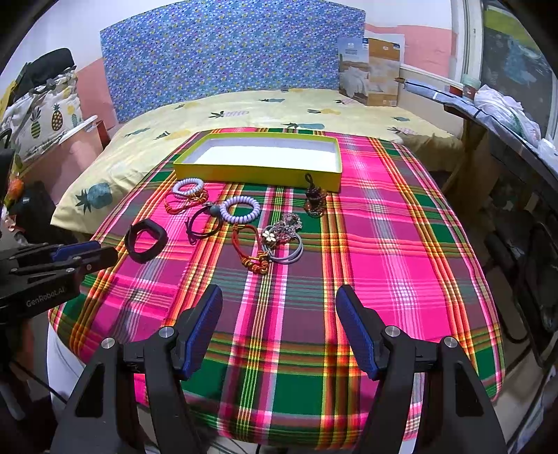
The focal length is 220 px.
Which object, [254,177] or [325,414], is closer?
[325,414]

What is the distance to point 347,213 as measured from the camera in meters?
0.274

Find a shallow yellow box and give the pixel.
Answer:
(258,173)

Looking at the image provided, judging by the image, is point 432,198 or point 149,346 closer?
point 149,346

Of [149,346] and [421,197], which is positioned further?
[421,197]

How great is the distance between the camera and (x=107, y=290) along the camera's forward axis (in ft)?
0.612

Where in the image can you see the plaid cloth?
[383, 245]

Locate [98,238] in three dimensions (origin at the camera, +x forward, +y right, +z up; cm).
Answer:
(24.3, -27.3, -0.6)

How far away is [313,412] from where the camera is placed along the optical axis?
118mm

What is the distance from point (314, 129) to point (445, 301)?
71.7cm

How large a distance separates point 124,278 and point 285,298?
0.614ft

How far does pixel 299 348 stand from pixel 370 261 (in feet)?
0.403

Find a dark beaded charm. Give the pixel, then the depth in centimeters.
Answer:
[313,200], 27.3 centimeters

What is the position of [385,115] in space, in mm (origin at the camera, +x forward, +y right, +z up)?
(1033, 649, 717)

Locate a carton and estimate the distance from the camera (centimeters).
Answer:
(369,77), 103.2 centimeters

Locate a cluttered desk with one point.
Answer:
(505, 133)

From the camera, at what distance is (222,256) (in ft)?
0.748

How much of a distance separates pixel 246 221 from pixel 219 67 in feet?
4.701

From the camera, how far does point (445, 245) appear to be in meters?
0.232

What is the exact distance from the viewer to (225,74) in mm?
1141

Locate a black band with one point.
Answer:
(145, 242)

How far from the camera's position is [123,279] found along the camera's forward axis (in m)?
0.200

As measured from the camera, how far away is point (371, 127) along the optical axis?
2.564 feet
